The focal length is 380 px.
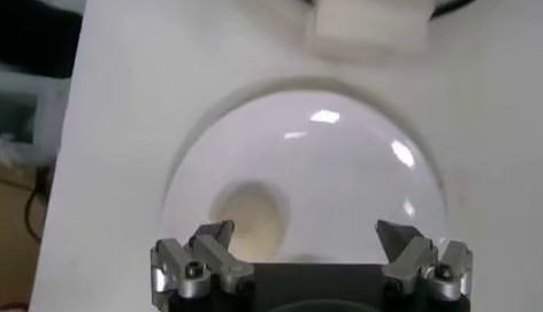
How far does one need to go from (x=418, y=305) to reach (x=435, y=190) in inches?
12.28

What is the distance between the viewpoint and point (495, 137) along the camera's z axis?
457 mm

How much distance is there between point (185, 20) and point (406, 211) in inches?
13.43

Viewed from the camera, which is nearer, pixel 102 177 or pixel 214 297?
pixel 214 297

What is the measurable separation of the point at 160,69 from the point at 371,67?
24.9 cm

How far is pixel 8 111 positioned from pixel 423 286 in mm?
1091

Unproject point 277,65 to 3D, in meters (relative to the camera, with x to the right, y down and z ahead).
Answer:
(0.008, -0.108, 0.448)

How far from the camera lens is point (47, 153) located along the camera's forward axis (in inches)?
40.05

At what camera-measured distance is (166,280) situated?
164 millimetres

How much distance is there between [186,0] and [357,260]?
1.187 ft

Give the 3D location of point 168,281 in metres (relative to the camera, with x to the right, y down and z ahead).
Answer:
(-0.043, 0.052, 0.163)

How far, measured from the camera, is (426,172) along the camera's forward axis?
1.400 ft

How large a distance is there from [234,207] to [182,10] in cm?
23.8

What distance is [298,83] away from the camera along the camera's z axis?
44.7cm

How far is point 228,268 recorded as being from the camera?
0.503 ft

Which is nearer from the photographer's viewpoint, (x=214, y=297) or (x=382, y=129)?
(x=214, y=297)

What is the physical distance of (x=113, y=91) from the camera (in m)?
0.439

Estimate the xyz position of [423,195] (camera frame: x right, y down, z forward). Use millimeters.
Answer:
(175, 45, 431)

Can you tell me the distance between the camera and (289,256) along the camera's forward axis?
0.429 m

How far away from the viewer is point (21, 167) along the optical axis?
1.126m

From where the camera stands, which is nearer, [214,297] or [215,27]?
[214,297]
